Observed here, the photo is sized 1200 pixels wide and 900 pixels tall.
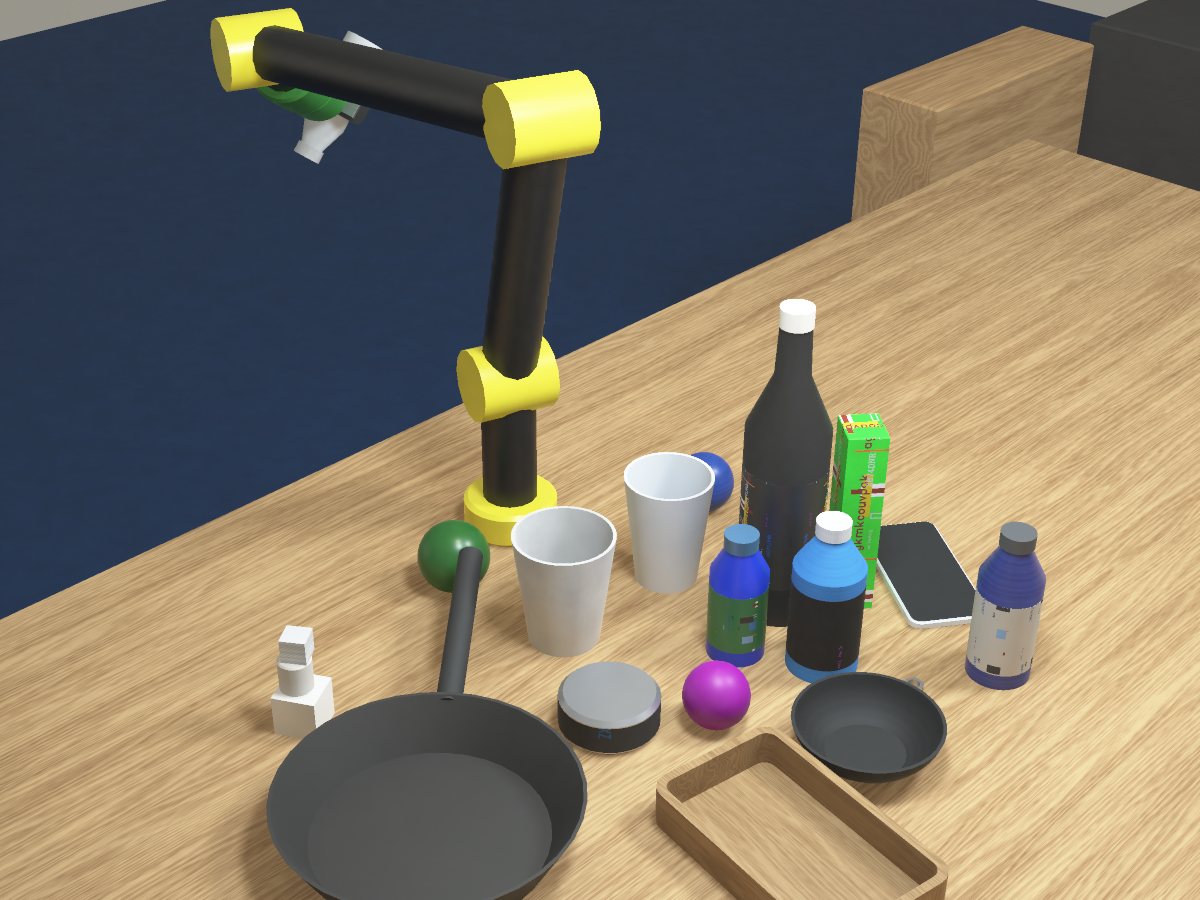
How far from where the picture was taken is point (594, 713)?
140.9 cm

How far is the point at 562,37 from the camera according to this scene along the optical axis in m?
5.760

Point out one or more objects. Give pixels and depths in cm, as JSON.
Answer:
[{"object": "cup", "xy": [563, 589], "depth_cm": 147.7}, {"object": "bowl", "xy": [868, 726], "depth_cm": 144.6}]

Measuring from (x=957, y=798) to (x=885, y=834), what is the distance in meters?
0.098

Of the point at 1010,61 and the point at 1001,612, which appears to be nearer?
the point at 1001,612

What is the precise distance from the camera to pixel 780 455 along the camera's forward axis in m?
1.475

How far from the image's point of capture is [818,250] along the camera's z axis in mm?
2250

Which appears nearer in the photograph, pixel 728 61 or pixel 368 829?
pixel 368 829

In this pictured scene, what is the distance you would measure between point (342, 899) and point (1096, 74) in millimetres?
2723

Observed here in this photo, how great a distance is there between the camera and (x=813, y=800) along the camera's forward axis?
4.498 feet

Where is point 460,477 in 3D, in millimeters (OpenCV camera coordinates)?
(-142, 28, 1776)

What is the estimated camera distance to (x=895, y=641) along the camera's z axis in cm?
155.0

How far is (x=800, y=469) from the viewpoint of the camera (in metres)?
1.481

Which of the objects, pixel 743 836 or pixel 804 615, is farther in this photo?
pixel 804 615

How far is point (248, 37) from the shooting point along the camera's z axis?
64.27 inches

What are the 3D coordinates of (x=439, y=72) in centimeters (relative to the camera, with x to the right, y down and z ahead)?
(-13.5, -31.8, 147.1)

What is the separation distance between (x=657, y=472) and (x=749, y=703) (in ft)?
0.887

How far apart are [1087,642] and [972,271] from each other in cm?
76.0
